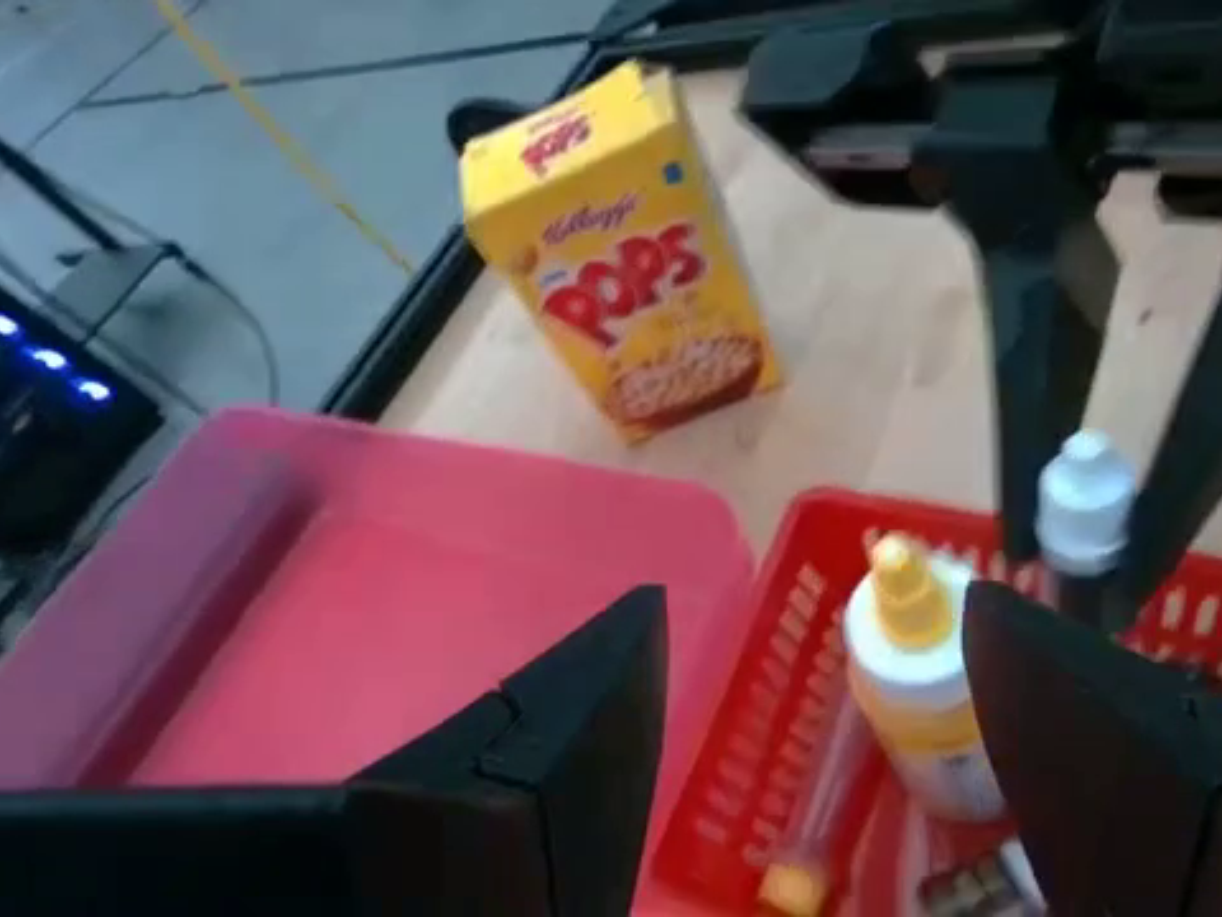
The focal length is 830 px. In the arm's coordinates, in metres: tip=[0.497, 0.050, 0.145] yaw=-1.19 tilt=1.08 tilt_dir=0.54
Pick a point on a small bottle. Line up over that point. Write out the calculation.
Small bottle: pixel (899, 622)
Spot straight below the gripper: (929, 877)
Gap right in the image ≈ 0.008 m (as if seen from straight overhead; perspective puts the point's pixel left of the landing spot)
Gap up in the image ≈ 0.017 m
Image right, in the arm's axes = (cos(yaw), sin(yaw)) = (cos(-1.19), sin(-1.19)) = (0.372, -0.928)
Image up, in the arm's axes = (-sin(yaw), cos(yaw)) = (0.928, 0.372)
Move = gap right × image right + gap up × image up = 0.008 × (0.372, -0.928) + 0.017 × (0.928, 0.372) = (0.019, -0.001) m
New position = tip + move = (0.497, 0.050) + (0.019, -0.001) = (0.516, 0.049) m
Length of the move = √(0.019² + (-0.001)²) = 0.019 m
Lined up already (within 0.02 m)? 0.019 < 0.02, so yes
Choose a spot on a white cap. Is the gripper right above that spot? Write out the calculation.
White cap: pixel (1088, 480)
Spot straight below the gripper: (929, 877)
Gap right in the image ≈ 0.043 m
Gap up in the image ≈ 0.029 m
Image right, in the arm's axes = (cos(yaw), sin(yaw)) = (cos(-1.19), sin(-1.19)) = (0.372, -0.928)
Image up, in the arm's axes = (-sin(yaw), cos(yaw)) = (0.928, 0.372)
Move = gap right × image right + gap up × image up = 0.043 × (0.372, -0.928) + 0.029 × (0.928, 0.372) = (0.043, -0.029) m
New position = tip + move = (0.497, 0.050) + (0.043, -0.029) = (0.540, 0.021) m
Length of the move = √(0.043² + (-0.029)²) = 0.052 m
Lined up (within 0.02 m)? 0.052 ≥ 0.02, so no
